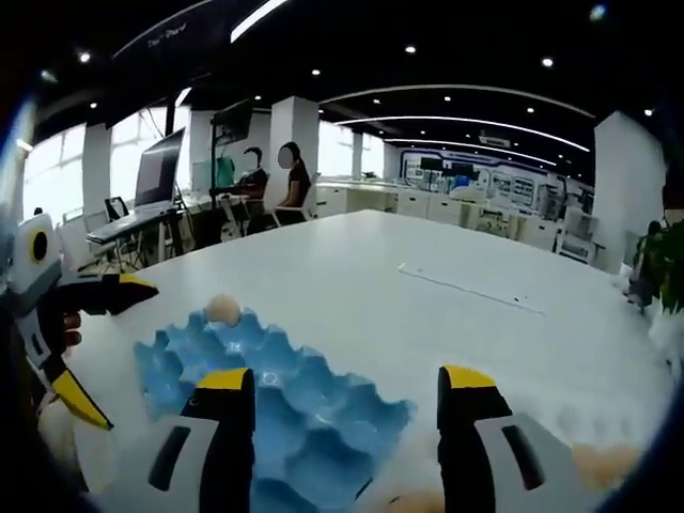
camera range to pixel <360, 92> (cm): 353
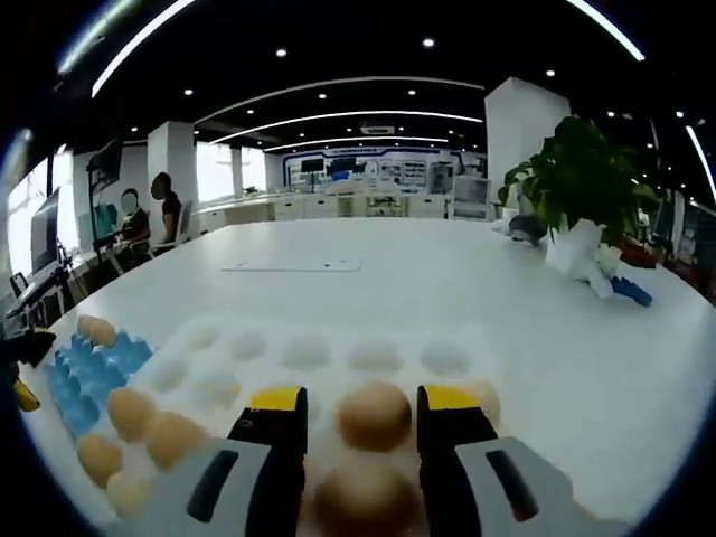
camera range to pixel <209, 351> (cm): 17
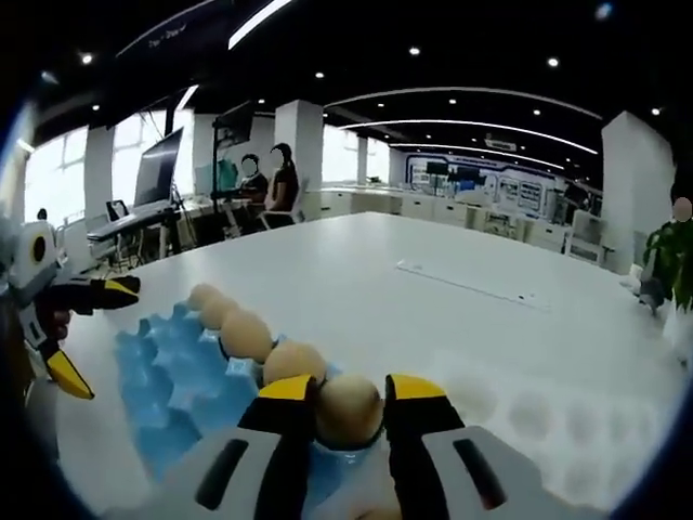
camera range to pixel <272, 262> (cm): 43
